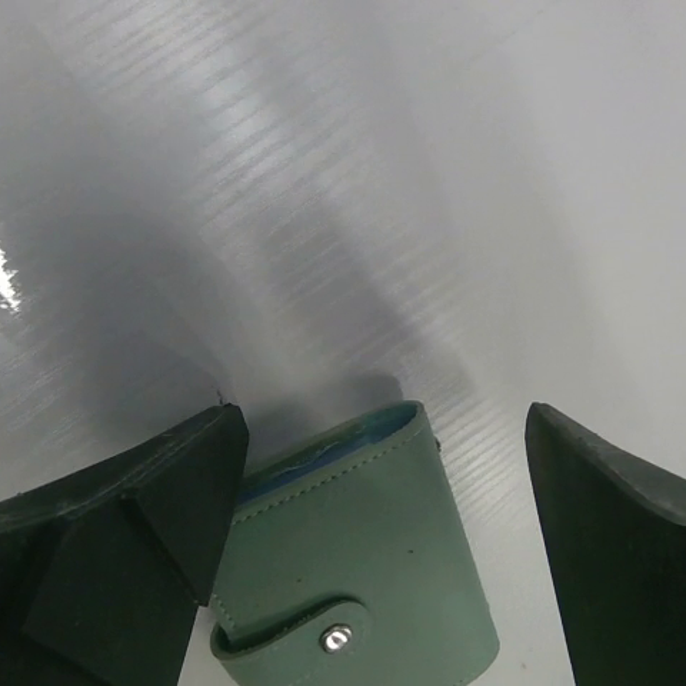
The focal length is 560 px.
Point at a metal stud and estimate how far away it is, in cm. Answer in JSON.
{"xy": [336, 638], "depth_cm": 16.2}
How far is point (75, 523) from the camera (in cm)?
7.2
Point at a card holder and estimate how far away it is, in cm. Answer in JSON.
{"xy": [360, 559], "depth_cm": 16.0}
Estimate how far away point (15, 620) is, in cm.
6.2
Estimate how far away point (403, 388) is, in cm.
16.9
